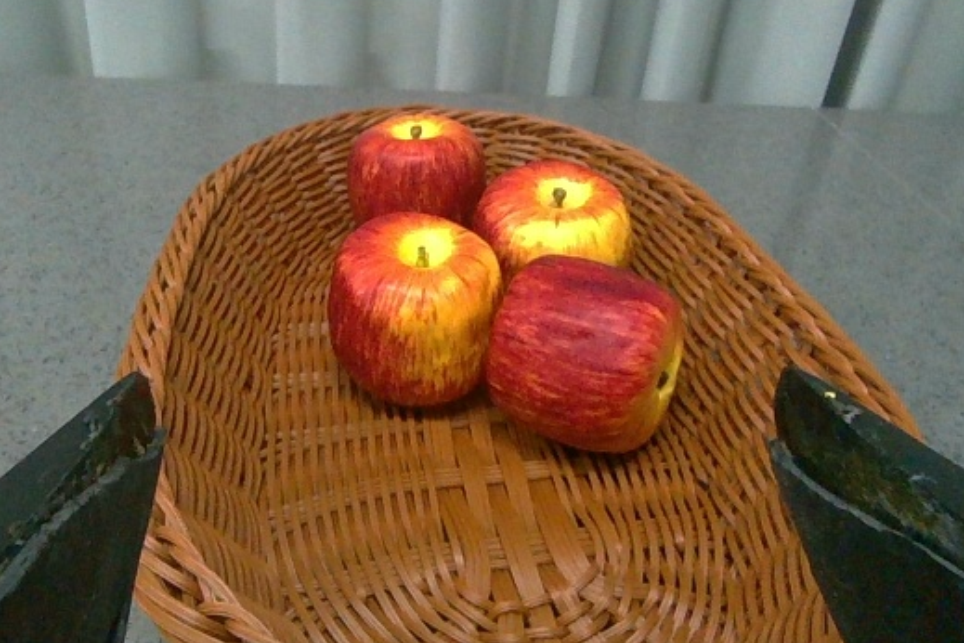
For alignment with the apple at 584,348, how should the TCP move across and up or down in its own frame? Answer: right: 0.057 meters / down: 0.087 meters
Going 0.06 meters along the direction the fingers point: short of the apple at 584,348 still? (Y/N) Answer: Y
